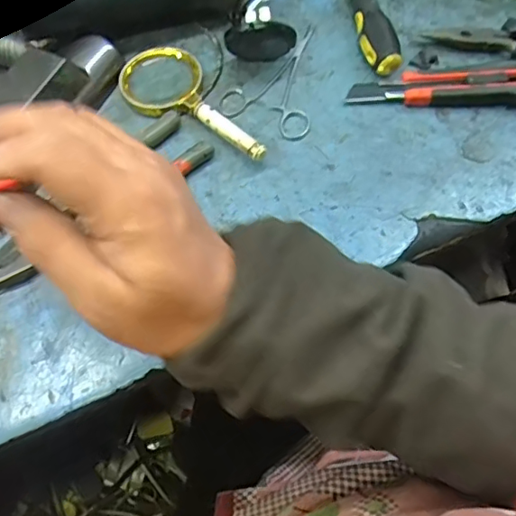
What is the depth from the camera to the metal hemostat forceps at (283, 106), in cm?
46.5
